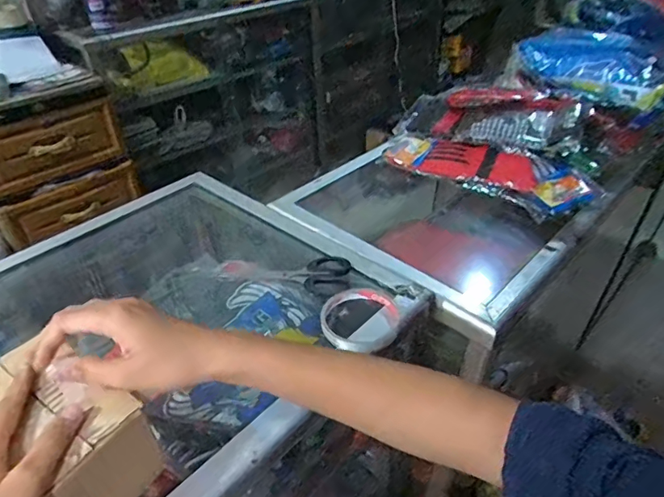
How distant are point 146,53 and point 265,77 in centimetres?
52.4

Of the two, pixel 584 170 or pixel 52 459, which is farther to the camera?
pixel 584 170

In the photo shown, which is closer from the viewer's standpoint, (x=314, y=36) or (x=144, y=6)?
(x=144, y=6)

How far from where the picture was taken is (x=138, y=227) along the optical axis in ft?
5.758

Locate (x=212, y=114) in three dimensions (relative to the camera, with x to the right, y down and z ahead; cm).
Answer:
(-48.8, -54.7, 201.9)

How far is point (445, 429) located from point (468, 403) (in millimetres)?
25

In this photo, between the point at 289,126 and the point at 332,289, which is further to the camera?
the point at 289,126

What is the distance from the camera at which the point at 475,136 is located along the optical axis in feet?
2.509

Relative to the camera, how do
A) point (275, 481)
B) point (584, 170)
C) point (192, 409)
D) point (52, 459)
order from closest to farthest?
point (52, 459) → point (192, 409) → point (584, 170) → point (275, 481)

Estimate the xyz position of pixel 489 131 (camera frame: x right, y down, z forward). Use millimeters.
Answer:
(238, -178, 753)

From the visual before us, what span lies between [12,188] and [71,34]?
56.8 centimetres

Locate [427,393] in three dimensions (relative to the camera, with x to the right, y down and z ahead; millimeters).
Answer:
(68, 104, 355)

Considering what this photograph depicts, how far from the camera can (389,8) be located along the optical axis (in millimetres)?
2313

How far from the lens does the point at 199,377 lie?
13.78 inches

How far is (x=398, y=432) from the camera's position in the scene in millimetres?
363

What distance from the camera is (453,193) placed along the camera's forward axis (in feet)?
2.599

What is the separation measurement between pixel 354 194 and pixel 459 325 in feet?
1.382

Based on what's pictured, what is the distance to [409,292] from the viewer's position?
1.827ft

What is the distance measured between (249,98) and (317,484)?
166.1 cm

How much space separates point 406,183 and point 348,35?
5.366ft

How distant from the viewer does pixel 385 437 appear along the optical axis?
369mm

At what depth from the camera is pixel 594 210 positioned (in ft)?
2.280

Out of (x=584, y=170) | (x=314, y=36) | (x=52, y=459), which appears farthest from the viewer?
(x=314, y=36)
